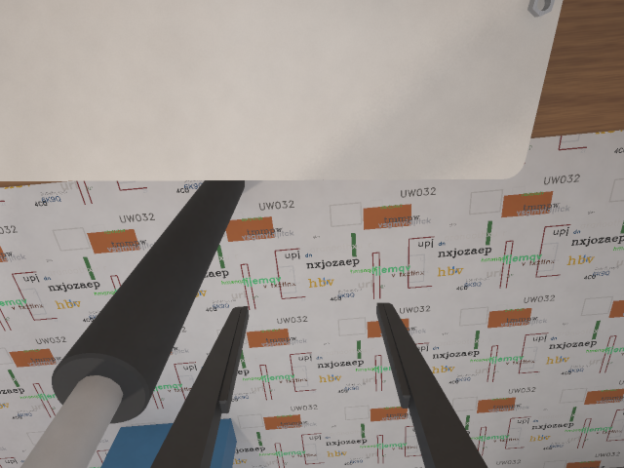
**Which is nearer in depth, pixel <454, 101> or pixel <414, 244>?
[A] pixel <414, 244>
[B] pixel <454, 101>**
B

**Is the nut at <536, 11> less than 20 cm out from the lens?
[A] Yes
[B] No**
B

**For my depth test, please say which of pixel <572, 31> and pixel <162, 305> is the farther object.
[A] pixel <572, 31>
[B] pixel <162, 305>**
B

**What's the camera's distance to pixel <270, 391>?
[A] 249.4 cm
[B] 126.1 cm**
B

